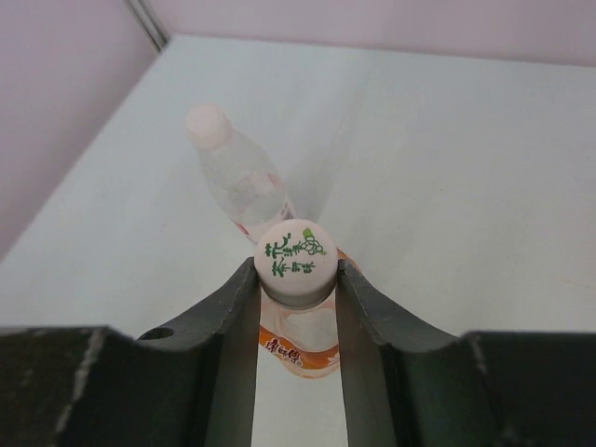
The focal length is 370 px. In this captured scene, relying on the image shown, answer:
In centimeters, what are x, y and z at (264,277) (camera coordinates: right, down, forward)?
(-1.3, 1.8, 12.6)

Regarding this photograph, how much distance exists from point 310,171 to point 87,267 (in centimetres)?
34.6

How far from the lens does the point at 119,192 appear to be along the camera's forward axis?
574 millimetres

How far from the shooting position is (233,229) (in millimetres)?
487

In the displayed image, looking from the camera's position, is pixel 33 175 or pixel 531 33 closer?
pixel 531 33

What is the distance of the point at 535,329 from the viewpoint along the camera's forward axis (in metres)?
0.348

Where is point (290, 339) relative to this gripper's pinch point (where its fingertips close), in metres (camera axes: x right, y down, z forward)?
(-0.004, 0.035, 0.017)

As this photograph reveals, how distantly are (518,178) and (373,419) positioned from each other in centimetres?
43.7

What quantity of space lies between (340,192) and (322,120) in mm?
133

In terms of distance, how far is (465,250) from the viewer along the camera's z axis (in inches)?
15.72

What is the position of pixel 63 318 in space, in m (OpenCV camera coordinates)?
(-0.320, 0.125, 0.484)

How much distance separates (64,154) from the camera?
66.6cm

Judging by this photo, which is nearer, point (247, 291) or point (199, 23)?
point (247, 291)

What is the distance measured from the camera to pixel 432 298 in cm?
38.4

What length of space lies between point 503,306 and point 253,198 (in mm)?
270

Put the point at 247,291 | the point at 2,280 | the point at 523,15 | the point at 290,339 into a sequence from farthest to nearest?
the point at 2,280
the point at 523,15
the point at 290,339
the point at 247,291

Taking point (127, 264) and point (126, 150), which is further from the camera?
point (126, 150)

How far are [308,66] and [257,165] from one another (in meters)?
0.361

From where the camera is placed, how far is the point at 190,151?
579mm

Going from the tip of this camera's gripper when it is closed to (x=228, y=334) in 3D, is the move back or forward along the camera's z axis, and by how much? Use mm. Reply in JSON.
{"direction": "back", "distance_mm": 70}

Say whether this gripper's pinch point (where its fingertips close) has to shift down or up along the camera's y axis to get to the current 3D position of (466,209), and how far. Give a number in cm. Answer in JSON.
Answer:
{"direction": "up", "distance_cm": 3.6}

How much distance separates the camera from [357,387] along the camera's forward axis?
9.2 cm

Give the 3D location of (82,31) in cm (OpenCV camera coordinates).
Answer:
(-39.1, -34.7, 64.1)

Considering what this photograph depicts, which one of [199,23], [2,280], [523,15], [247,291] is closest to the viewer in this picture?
[247,291]

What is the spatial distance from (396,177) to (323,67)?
0.828 ft

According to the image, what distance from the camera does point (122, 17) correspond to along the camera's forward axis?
2.297ft

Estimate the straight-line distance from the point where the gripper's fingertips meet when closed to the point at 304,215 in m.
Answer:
0.323
